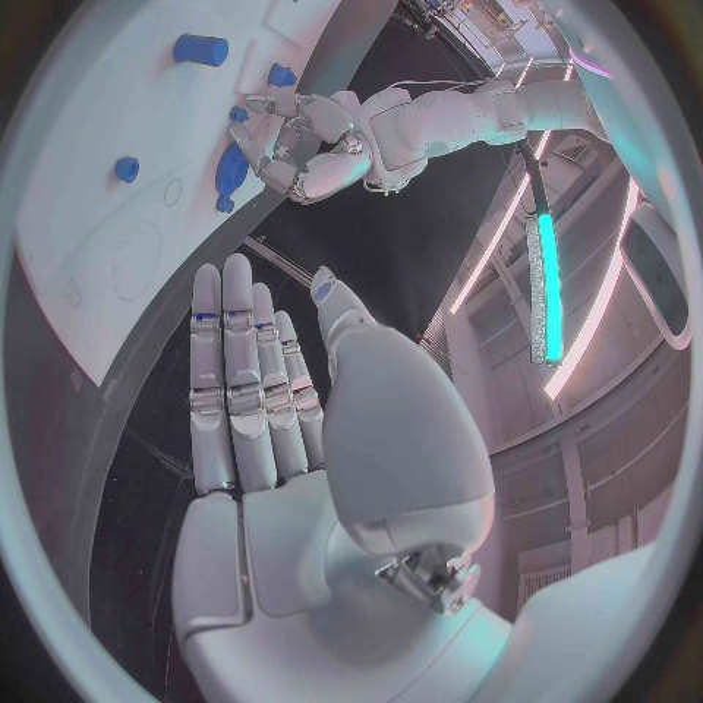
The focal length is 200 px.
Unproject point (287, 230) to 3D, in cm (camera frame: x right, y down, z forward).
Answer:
(-30.0, -51.2, 95.4)

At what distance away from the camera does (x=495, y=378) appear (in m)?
2.26

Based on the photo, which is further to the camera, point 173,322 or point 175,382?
point 175,382

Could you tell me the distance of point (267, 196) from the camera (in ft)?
1.30

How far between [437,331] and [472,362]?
74.5cm

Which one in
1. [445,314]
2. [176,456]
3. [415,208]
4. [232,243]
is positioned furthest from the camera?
[445,314]

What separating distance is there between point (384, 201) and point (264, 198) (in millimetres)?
696

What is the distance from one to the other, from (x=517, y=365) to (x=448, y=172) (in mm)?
2295

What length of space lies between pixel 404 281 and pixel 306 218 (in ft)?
2.05

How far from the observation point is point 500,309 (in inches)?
90.69

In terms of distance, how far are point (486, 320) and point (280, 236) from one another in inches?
113.78

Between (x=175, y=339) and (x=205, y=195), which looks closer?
(x=205, y=195)

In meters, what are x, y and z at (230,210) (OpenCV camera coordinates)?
(-0.159, -0.158, 0.224)

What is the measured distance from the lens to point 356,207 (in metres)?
0.89

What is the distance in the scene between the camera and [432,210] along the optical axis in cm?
87.8

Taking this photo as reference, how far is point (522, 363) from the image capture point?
194.2 centimetres

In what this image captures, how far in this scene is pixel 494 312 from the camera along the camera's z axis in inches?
94.05

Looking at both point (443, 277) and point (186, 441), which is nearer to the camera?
point (186, 441)

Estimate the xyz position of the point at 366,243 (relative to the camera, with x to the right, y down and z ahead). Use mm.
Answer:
(121, -460, 998)

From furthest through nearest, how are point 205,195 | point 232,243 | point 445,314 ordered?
point 445,314 > point 232,243 > point 205,195

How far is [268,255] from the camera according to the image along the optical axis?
0.98 metres

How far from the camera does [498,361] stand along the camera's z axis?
2257 millimetres

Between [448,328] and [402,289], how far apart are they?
1.23 metres
